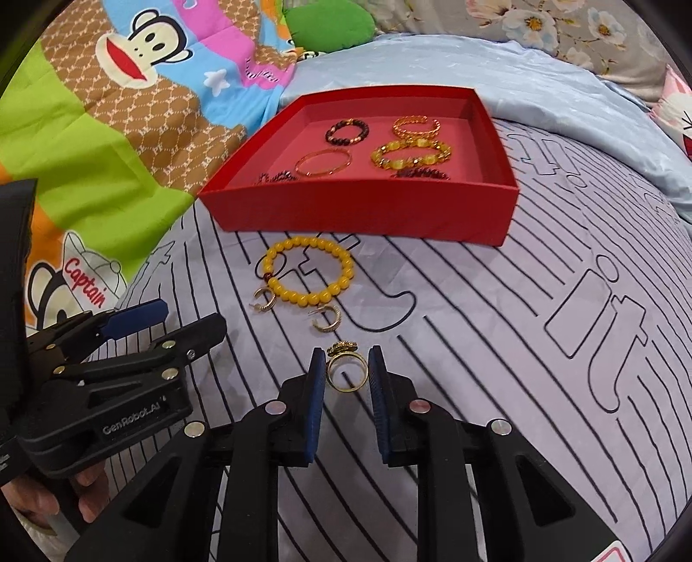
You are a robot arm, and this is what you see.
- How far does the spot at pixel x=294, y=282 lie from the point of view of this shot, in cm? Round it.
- 18 cm
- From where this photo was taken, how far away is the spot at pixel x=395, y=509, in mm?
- 99 mm
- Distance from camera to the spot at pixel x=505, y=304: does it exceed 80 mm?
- yes
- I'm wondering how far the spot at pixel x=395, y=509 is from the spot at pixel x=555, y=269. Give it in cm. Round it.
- 18 cm
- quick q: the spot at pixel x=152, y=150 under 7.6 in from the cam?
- no
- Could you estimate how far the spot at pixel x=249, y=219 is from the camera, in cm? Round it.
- 21 cm
